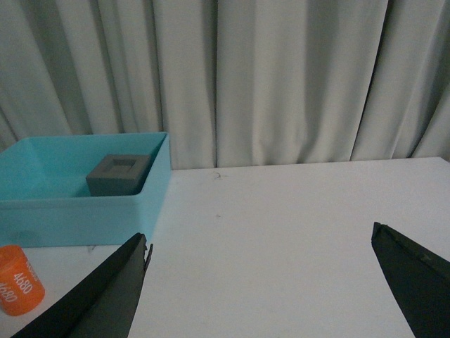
- What about the orange cylinder at (22,291), within 30 inches of the jaw tips? (yes/no)
= yes
- Tell me the sideways distance I'd have to cover to line up with the rectangular-recess gray cube at (119,175). Give it in inches. Just the number. Count left as positive.
= 7.7
- How far must I push the gripper forward so the fingertips line up with the rectangular-recess gray cube at (119,175)? Give it in inches. Just the number.
= 13.6
